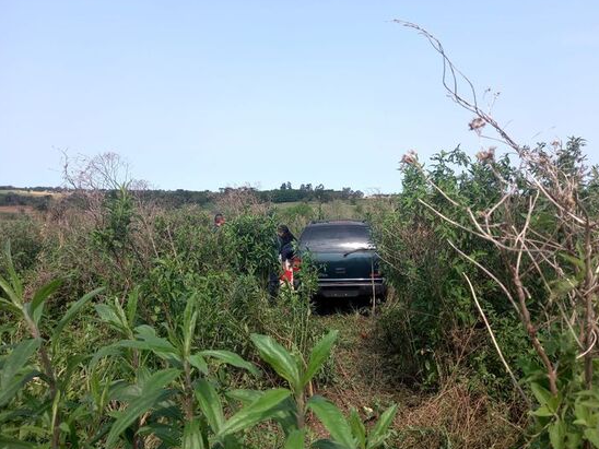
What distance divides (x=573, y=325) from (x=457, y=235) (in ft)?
11.4

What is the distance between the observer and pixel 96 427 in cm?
188

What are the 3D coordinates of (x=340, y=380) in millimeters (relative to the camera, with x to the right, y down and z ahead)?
(457, 1743, 5915)

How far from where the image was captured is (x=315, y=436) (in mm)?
4212

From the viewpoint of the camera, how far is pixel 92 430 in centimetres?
195

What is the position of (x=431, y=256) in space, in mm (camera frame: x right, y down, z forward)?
(1342, 323, 5371)

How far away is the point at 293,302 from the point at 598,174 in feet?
13.8

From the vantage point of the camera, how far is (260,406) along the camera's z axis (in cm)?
130

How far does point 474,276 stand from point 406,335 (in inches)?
44.2

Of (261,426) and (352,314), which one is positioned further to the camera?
(352,314)

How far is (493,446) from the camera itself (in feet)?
13.0

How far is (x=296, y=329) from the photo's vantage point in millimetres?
5922

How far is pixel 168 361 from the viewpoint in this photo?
1.62 m

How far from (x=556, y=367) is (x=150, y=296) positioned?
457 centimetres

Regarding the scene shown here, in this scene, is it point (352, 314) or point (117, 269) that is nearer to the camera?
point (117, 269)

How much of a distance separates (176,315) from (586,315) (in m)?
4.35

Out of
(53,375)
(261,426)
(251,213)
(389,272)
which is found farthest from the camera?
(251,213)

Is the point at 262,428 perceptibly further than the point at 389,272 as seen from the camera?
No

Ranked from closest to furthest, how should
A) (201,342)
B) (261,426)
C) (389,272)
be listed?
(261,426), (201,342), (389,272)

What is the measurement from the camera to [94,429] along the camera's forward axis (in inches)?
75.3

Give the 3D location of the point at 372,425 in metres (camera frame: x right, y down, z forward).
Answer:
(0.69, 1.90, 5.01)

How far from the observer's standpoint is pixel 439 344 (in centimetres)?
525

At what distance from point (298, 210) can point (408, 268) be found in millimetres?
15473
